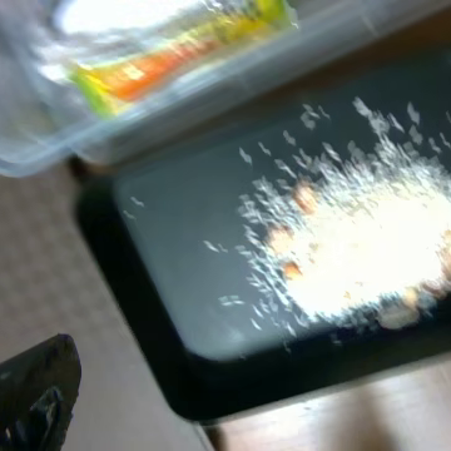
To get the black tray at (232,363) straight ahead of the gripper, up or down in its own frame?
You'd move down.
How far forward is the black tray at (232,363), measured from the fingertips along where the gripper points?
Roughly 0.17 meters ahead of the tips.
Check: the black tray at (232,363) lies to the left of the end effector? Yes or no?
yes
